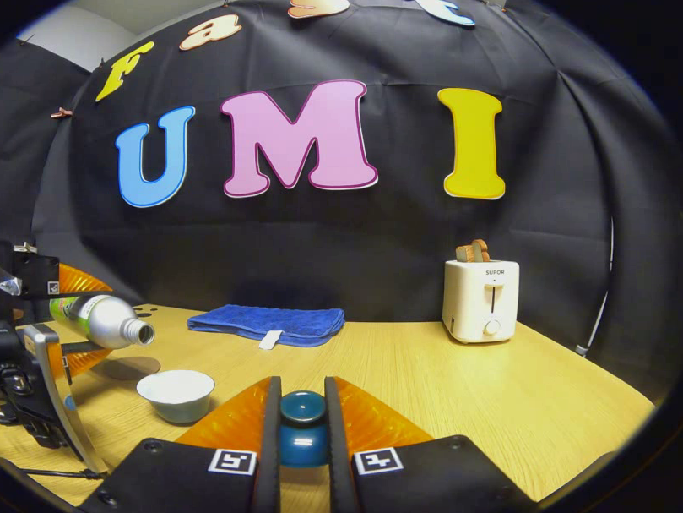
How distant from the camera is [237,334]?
0.533m

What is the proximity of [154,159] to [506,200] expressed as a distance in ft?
3.111

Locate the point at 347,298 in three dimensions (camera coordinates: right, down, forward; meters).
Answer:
(0.016, 0.114, 0.638)

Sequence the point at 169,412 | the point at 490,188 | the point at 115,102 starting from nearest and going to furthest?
the point at 169,412 → the point at 490,188 → the point at 115,102

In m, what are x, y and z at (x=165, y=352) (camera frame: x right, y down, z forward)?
(-0.317, 0.201, 0.389)

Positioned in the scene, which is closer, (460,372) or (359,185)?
(460,372)

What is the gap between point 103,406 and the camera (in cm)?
16.8

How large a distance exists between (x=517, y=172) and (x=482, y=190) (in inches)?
4.33

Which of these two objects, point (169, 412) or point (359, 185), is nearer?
point (169, 412)

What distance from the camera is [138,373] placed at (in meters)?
0.277

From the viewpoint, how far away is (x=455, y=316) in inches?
17.72

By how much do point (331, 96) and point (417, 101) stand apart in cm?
19.9

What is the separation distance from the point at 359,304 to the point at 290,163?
0.409m

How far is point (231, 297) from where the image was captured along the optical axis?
0.686 metres

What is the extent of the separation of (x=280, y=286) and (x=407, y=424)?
0.598 m

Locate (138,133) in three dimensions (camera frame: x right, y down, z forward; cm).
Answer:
(-63.1, -46.7, 60.2)

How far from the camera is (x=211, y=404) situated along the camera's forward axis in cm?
23.8

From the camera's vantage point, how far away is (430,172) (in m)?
0.541

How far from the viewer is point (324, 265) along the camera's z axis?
2.063ft

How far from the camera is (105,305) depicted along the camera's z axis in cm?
19.3

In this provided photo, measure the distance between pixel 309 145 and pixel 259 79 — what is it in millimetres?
280

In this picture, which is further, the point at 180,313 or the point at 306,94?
the point at 180,313

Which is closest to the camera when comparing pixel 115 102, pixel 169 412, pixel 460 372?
pixel 169 412
